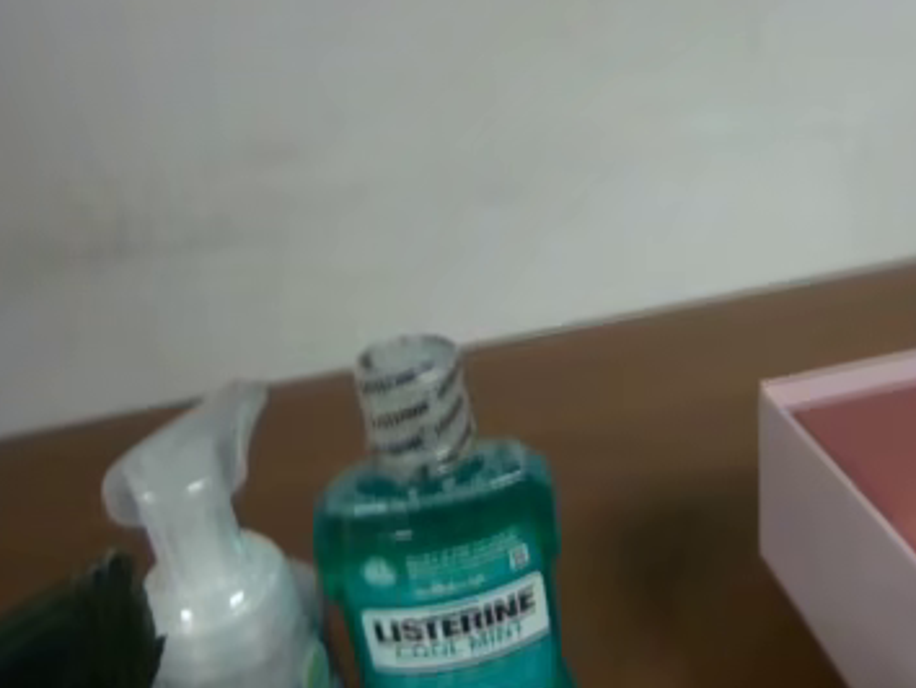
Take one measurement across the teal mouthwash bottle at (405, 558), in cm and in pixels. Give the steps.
Actual size ≈ 7.1 cm
Opposite edges: (320, 570), (554, 539)
Size in pixels = √((554 - 320)² + (570 - 539)²) = 236 px
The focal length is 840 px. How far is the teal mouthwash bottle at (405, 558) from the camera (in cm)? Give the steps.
Distance = focal length × actual size / size in pixels = 840 × 7.1 / 236 = 25.3 cm
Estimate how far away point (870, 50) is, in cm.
64.4
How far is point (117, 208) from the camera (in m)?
0.564
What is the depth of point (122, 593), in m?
0.089
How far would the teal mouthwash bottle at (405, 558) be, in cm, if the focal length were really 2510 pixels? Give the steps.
Distance = focal length × actual size / size in pixels = 2510 × 7.1 / 236 = 75.5 cm
